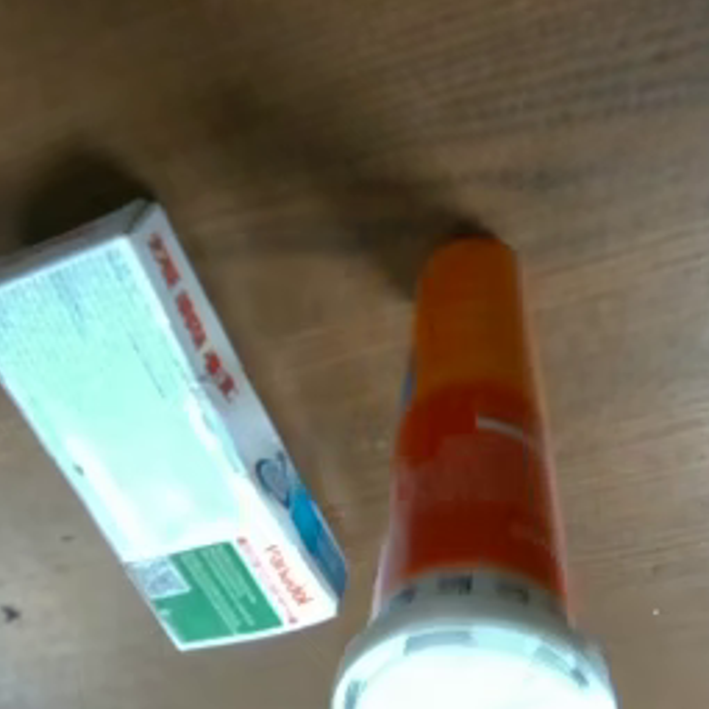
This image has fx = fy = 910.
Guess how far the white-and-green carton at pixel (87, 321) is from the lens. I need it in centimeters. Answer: 21.4 cm
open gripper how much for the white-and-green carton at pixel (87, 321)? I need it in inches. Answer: 2.1 in
